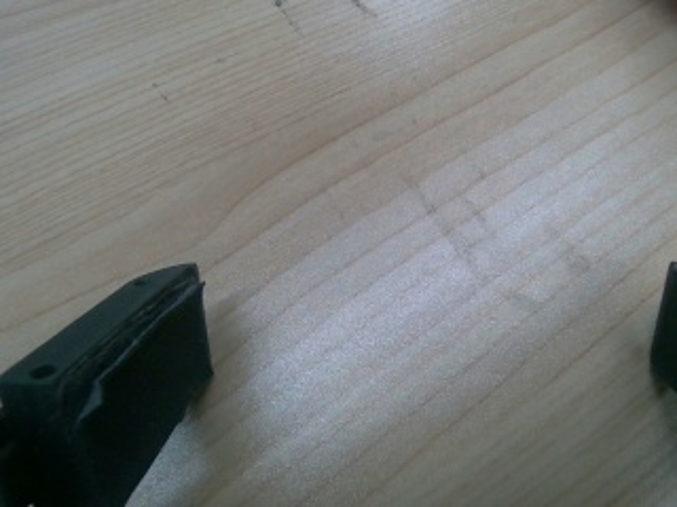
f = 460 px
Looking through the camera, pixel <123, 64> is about 13.7 centimeters away.
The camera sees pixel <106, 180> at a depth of 12.2 centimeters.
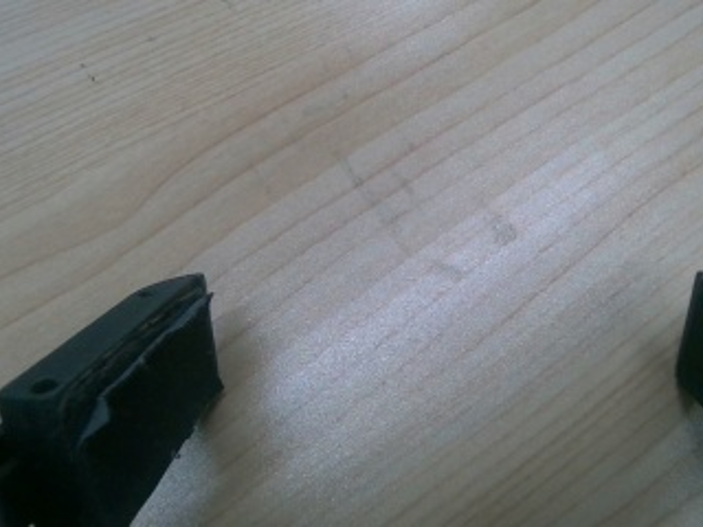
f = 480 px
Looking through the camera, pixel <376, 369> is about 9.9 centimeters away.
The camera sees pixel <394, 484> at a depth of 9.1 centimeters.
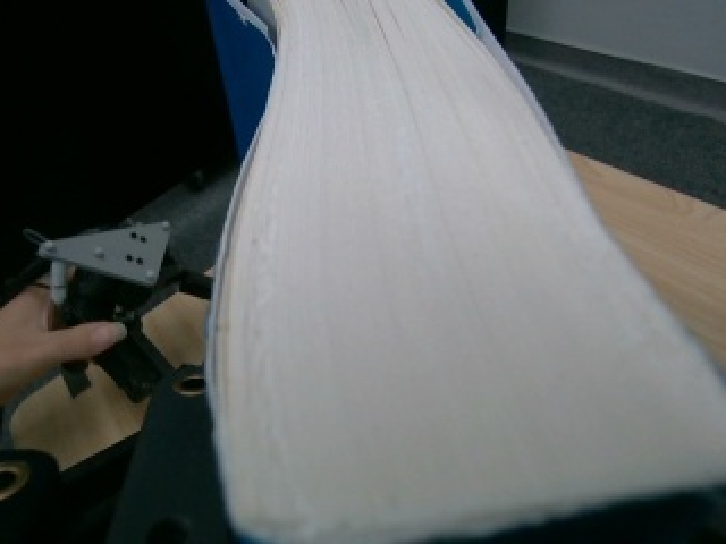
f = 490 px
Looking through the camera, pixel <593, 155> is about 137.6 centimeters away.
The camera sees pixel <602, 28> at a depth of 148.9 centimeters.
